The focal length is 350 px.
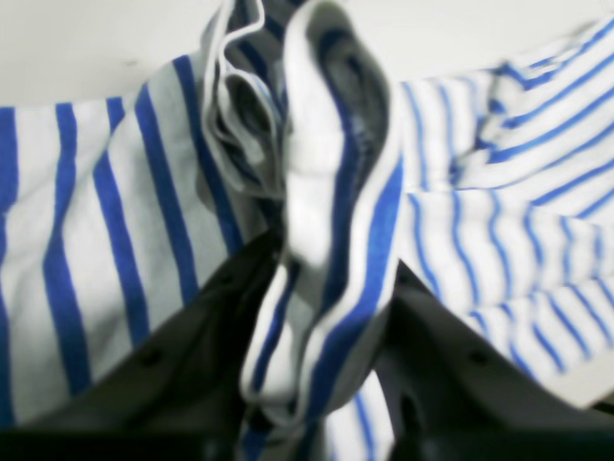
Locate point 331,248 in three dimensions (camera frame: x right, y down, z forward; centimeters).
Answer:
(0.6, 0.4, 7.9)

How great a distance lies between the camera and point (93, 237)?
0.446 feet

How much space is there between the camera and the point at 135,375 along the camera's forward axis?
0.06 meters

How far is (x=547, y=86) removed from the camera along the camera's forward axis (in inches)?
7.12

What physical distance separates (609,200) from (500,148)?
0.07 meters

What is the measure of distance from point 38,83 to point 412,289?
17.0 cm

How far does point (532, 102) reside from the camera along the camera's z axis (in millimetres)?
177

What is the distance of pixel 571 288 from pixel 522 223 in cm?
4.5

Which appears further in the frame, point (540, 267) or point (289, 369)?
point (540, 267)

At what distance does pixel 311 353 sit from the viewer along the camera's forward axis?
76 mm

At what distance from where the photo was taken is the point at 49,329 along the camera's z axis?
0.422ft

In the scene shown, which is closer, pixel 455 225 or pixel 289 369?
pixel 289 369

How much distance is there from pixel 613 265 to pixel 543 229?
0.156ft

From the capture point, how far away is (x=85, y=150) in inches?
5.73

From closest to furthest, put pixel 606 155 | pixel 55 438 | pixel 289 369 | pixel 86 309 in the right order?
pixel 55 438 < pixel 289 369 < pixel 86 309 < pixel 606 155

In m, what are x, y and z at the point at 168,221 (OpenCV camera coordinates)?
(-0.055, -0.004, 0.141)

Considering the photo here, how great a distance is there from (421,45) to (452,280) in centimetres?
12.4

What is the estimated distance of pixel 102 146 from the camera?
5.75 inches

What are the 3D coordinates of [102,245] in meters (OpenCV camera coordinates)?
(-0.079, 0.006, 0.136)

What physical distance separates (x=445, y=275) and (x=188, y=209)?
0.12m

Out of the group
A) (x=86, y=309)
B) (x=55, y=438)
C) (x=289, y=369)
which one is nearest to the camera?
(x=55, y=438)

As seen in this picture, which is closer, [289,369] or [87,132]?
[289,369]

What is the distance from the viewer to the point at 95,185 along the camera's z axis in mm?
140
